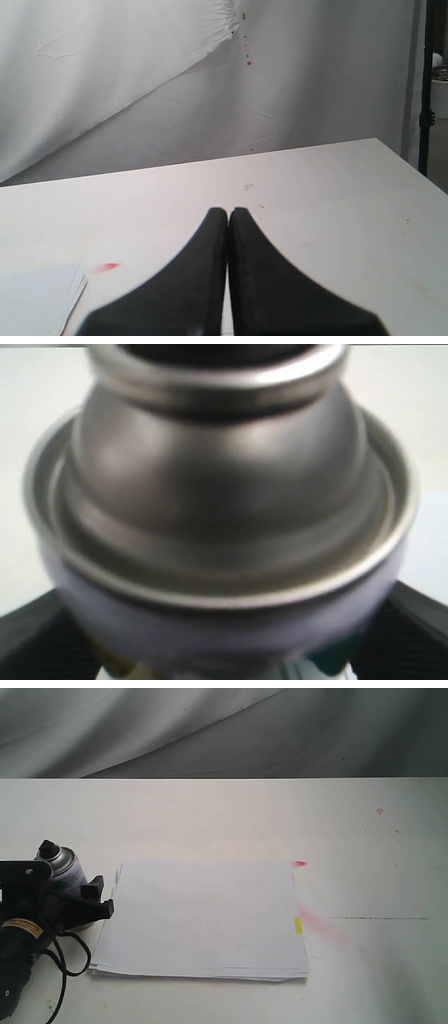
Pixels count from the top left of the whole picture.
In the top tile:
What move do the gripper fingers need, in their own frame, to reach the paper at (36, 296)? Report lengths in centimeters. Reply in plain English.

Along the gripper's own axes, the paper at (36, 296) is offset from the fingertips by 22 cm left, 22 cm down and 22 cm forward.

